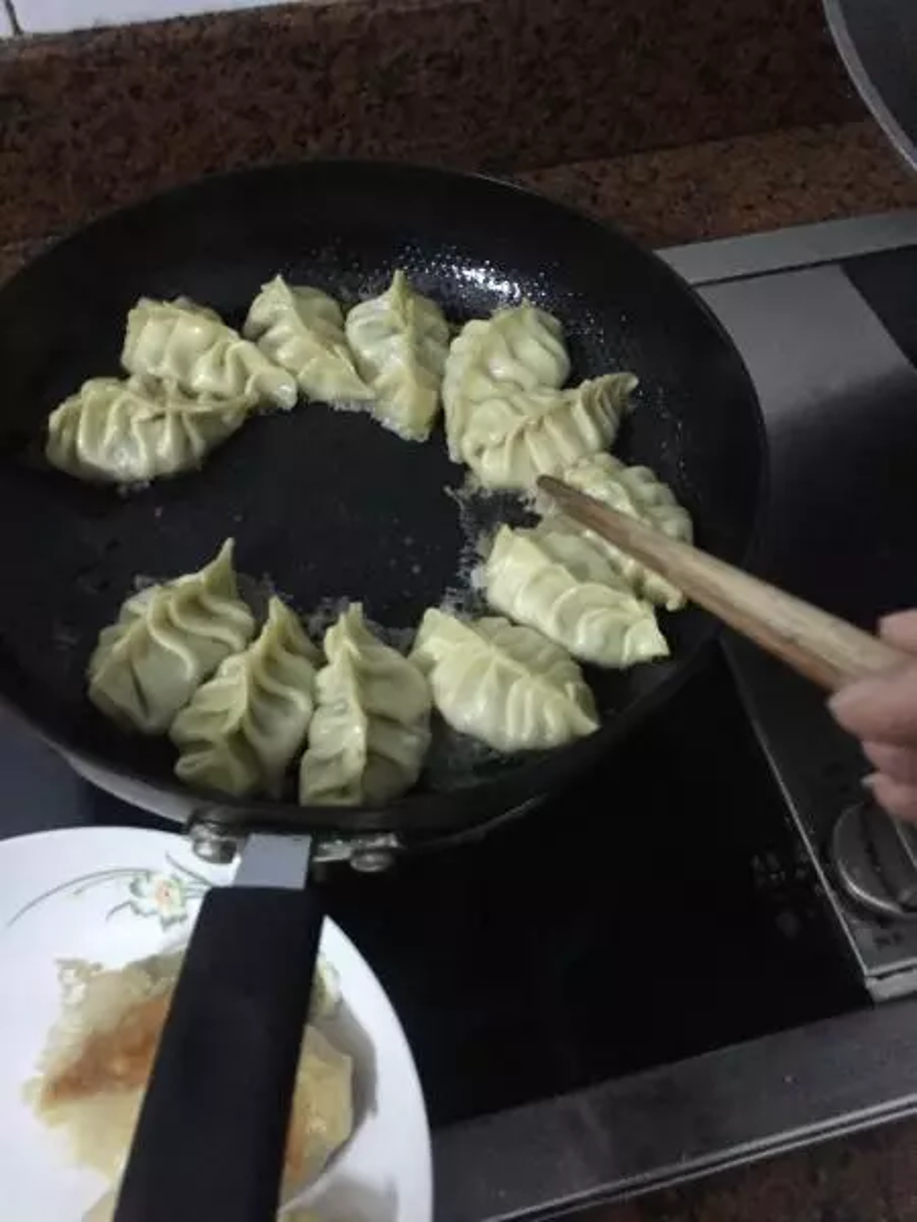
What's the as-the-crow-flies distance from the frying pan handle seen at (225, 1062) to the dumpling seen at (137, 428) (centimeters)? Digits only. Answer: 30.9
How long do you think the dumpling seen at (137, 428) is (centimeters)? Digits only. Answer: 8.1
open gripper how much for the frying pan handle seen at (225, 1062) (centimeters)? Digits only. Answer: 4.1
